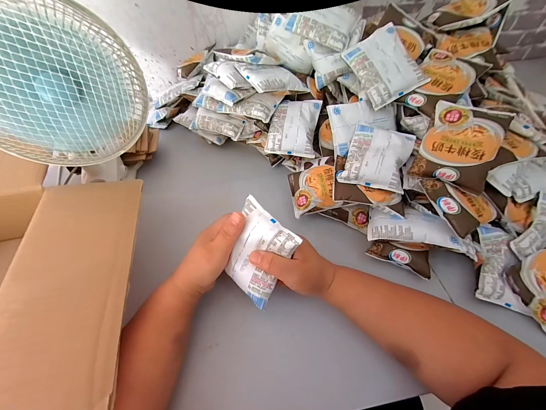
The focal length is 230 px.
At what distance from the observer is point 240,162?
525 millimetres

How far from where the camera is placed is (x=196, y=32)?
2.051 feet

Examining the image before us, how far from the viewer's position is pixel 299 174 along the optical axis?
446 millimetres

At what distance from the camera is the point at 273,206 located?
1.558ft

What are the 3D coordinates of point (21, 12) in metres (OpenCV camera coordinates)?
(-0.272, -0.208, 0.252)

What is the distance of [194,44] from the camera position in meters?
0.64

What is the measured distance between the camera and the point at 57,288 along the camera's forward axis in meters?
0.26

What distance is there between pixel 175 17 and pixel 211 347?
2.440 feet

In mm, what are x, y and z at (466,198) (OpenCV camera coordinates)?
(287, -10, 344)

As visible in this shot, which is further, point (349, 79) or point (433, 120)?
point (349, 79)

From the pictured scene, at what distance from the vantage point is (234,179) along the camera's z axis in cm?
50.2

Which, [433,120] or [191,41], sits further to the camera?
[191,41]

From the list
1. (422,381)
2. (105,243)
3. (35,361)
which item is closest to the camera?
(35,361)

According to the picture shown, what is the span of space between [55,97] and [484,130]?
574 millimetres

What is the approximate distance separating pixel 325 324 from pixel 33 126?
0.45 meters

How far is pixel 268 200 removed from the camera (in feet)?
1.58

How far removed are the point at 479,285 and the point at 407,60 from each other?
1.226 feet

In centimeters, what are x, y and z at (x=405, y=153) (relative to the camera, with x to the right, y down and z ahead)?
(21.1, -8.2, 37.1)

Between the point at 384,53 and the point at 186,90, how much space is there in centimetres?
42.1

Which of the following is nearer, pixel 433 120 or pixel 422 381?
pixel 422 381

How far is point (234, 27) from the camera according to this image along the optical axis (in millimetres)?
628

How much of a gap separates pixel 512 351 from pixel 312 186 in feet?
1.02

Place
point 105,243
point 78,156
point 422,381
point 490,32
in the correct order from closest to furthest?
point 422,381 < point 105,243 < point 78,156 < point 490,32
